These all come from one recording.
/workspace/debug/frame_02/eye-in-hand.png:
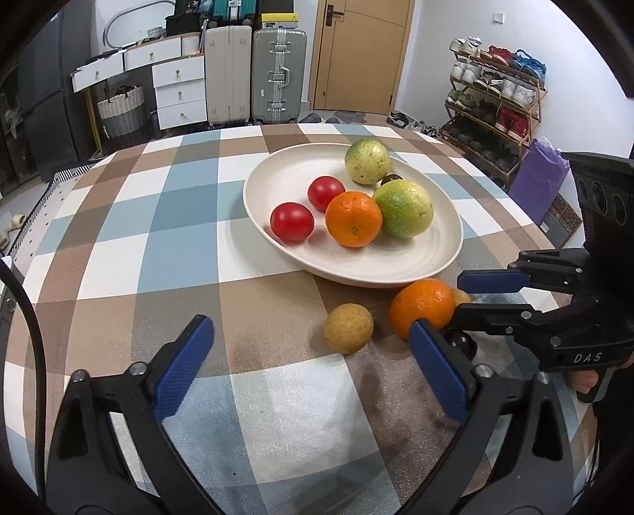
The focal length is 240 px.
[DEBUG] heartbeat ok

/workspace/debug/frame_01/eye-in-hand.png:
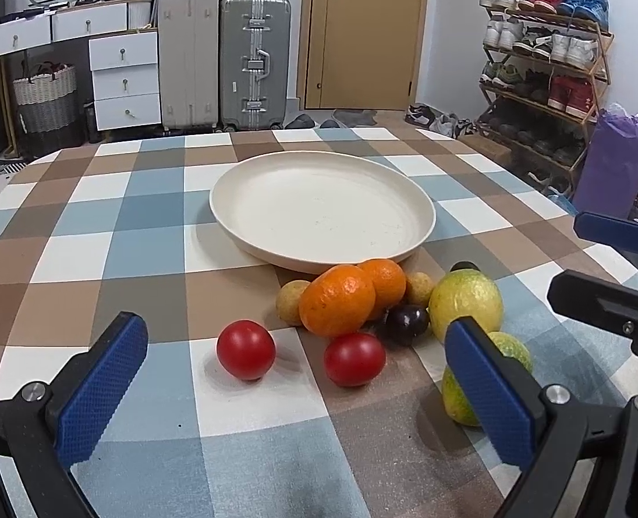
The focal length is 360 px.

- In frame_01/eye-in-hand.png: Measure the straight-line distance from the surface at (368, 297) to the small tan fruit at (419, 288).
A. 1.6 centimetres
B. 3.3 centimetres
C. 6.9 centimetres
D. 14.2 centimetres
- C. 6.9 centimetres
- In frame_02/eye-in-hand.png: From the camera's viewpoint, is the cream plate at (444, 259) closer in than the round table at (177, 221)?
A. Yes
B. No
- A. Yes
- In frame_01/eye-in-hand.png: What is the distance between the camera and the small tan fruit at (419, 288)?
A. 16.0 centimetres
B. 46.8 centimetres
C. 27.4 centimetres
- C. 27.4 centimetres
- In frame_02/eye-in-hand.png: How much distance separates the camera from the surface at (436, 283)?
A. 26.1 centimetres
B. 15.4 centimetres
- B. 15.4 centimetres
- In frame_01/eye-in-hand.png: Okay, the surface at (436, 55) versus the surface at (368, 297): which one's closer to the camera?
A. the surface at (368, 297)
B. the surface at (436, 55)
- A. the surface at (368, 297)
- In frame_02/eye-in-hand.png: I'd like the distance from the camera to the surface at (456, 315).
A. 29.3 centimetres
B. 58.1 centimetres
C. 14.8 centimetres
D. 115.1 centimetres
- C. 14.8 centimetres
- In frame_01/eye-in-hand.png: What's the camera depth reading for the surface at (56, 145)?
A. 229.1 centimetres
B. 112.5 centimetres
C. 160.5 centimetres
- C. 160.5 centimetres
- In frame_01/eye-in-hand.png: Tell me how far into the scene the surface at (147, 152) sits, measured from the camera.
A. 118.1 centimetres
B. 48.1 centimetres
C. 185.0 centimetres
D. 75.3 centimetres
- B. 48.1 centimetres
